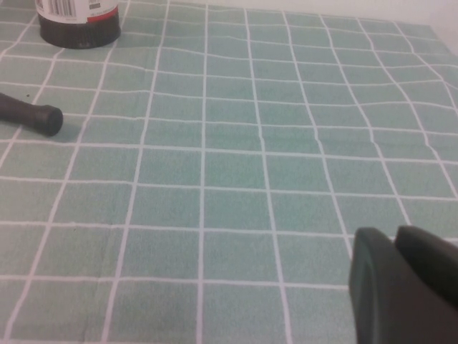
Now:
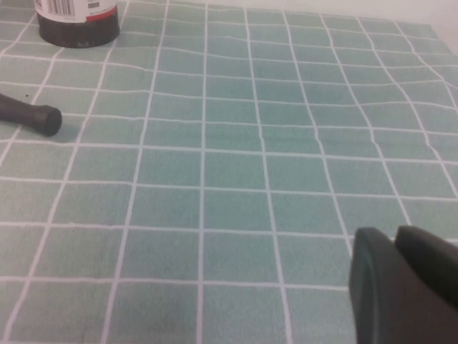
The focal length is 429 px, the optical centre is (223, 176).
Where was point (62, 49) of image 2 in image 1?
[63, 50]
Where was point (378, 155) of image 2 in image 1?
[377, 155]
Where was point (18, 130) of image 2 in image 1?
[19, 130]
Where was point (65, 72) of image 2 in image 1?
[66, 73]
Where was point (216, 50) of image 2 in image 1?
[216, 50]
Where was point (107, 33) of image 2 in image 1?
[108, 33]
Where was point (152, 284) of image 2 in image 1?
[153, 282]
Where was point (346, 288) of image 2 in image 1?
[345, 287]
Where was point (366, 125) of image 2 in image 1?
[365, 125]
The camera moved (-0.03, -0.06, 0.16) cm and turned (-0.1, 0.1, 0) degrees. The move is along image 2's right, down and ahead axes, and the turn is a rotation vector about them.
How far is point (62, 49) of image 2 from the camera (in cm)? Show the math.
In image 1: (63, 50)
Lens distortion: small
Without the rotation = (63, 50) rotated by (0.1, -0.1, 0) degrees = (62, 49)
Disparity in x = 62 - 62 = 0 px, too small to triangulate
Estimated depth ~ 47.2 cm
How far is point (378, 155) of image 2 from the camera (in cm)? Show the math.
In image 1: (377, 155)
Lens distortion: small
Without the rotation = (377, 155) rotated by (0.1, -0.1, 0) degrees = (376, 154)
Disparity in x = 376 - 378 = -2 px, too small to triangulate
Estimated depth ~ 38.2 cm
